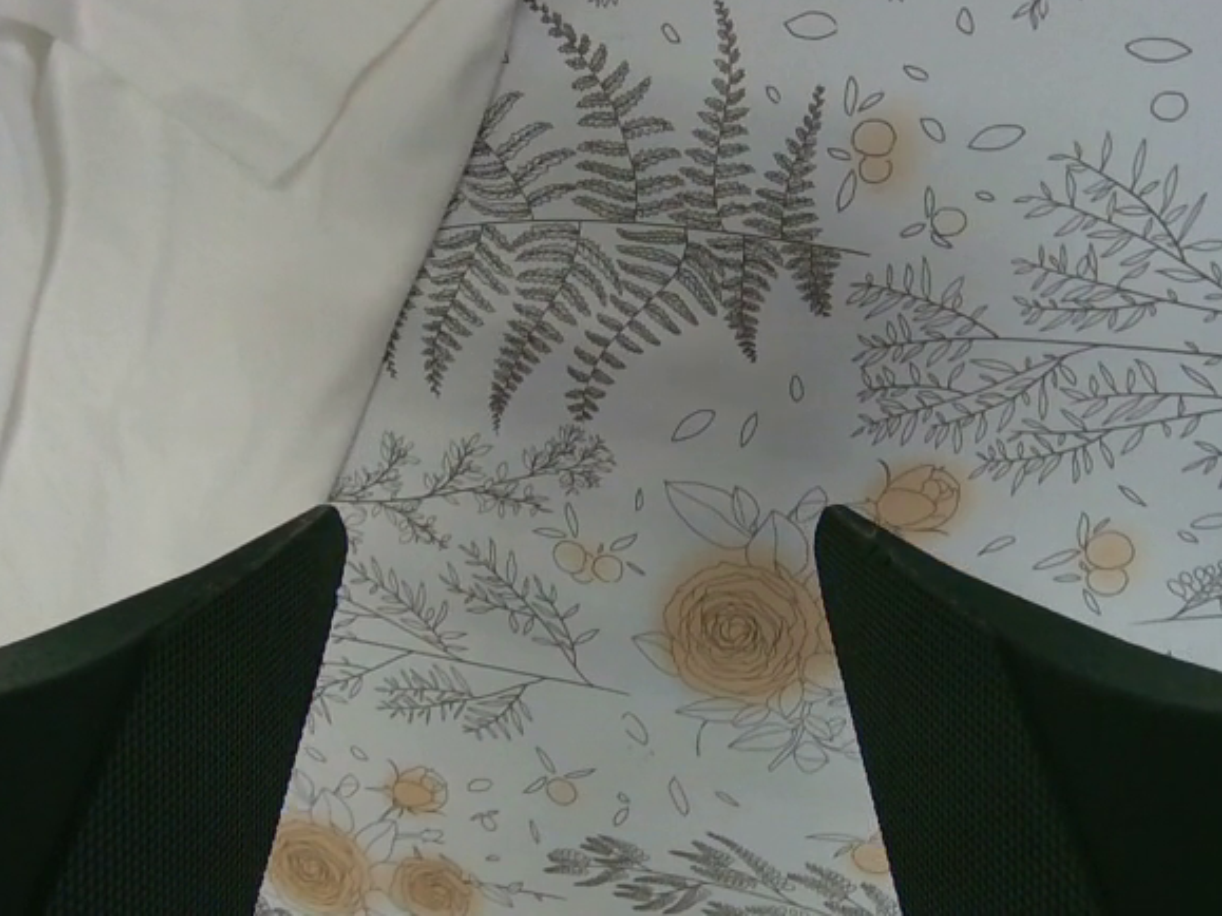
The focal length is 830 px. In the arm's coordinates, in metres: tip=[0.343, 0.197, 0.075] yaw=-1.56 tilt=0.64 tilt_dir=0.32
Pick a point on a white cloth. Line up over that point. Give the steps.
White cloth: at (250, 87)
Spot straight below the gripper: (636, 433)
Offset right in the image: about -0.097 m
Offset up in the image: about 0.083 m
Image right, in the arm's axes = (cos(yaw), sin(yaw)) = (cos(-1.56), sin(-1.56)) = (0.011, -1.000)
Image up, in the arm's axes = (-sin(yaw), cos(yaw)) = (1.000, 0.011)
Move = offset right * image right + offset up * image up = -0.097 * (0.011, -1.000) + 0.083 * (1.000, 0.011) = (0.082, 0.098) m
New position = tip + move = (0.343, 0.197) + (0.082, 0.098) = (0.425, 0.295) m
Distance to move = sqrt(0.082^2 + 0.098^2) = 0.128 m
Already lined up (within 0.02 m)? 0.128 >= 0.02, so no
